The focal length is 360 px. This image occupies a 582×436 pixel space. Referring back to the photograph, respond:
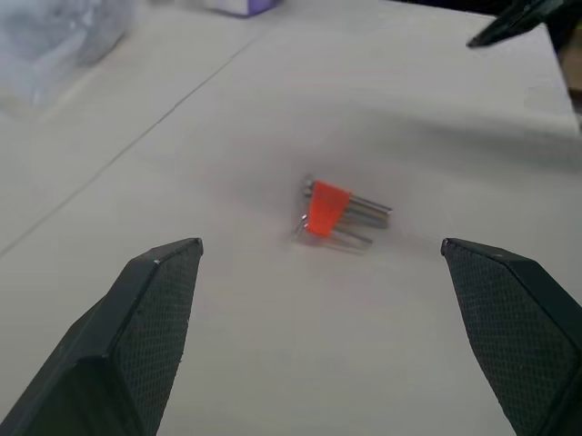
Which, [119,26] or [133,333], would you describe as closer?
[133,333]

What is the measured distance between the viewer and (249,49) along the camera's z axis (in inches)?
17.50

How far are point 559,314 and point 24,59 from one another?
42.7 centimetres

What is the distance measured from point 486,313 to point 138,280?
7.6 centimetres

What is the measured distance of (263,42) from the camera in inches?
18.20

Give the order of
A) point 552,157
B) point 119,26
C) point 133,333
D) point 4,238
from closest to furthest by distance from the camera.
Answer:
point 133,333 → point 4,238 → point 552,157 → point 119,26

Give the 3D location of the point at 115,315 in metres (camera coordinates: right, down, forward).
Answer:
(-0.031, 0.016, 0.061)

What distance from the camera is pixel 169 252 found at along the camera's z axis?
82 millimetres

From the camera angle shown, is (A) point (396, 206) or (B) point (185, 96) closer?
(A) point (396, 206)

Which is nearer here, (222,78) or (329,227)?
(329,227)

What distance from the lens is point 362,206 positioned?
259 millimetres

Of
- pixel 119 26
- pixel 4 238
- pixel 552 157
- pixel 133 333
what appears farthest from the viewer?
pixel 119 26

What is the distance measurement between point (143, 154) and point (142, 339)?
0.258 metres

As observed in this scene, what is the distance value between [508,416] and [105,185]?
275 millimetres

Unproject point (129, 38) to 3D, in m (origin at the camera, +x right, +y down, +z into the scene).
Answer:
(-0.206, -0.231, 0.449)

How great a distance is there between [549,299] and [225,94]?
1.157 ft

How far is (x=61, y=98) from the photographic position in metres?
0.347

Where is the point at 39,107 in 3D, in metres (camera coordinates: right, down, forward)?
(-0.238, -0.106, 0.332)

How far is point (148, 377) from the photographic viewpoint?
6.6cm

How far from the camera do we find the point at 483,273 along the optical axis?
0.083m

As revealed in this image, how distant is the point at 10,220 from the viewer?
23.9cm

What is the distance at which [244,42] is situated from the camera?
1.506ft

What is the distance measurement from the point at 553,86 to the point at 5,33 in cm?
58.3
